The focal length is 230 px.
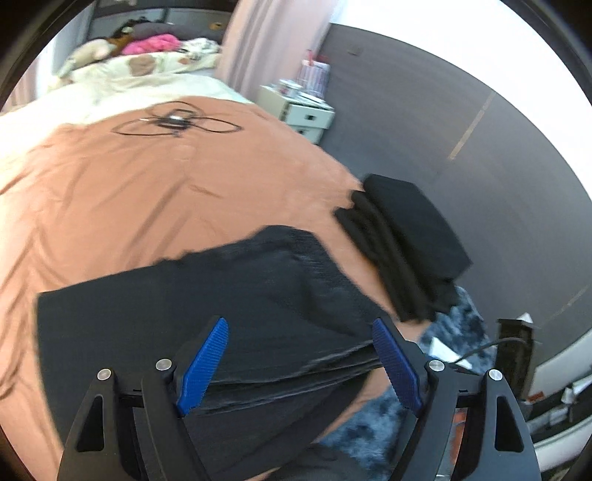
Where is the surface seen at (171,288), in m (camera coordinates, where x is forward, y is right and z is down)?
(0.257, -0.160, 0.039)

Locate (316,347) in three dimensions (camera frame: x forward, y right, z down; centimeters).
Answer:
(25.4, 2.4, 10.7)

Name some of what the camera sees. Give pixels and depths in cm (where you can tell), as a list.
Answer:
- small white nightstand [299, 110]: 120.8 cm
- pink curtain [273, 40]
- wide bed [155, 207]: 35.4 cm

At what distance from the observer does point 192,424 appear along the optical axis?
17.4 centimetres

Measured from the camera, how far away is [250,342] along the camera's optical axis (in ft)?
0.790

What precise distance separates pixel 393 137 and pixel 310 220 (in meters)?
1.081

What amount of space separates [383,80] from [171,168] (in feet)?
4.442

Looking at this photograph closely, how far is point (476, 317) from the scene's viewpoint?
1.036 meters

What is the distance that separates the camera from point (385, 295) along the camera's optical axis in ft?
1.350

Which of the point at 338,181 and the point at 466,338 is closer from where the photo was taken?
the point at 338,181

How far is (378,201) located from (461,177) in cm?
91.7

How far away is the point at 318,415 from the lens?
217 millimetres

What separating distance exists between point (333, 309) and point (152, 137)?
0.603m

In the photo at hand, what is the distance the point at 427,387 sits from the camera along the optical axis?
2.48 inches

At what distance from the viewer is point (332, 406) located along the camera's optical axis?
0.227 m

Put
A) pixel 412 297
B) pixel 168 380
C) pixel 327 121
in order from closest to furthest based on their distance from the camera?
1. pixel 168 380
2. pixel 412 297
3. pixel 327 121

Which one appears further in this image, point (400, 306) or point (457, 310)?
point (457, 310)

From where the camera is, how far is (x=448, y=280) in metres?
0.366
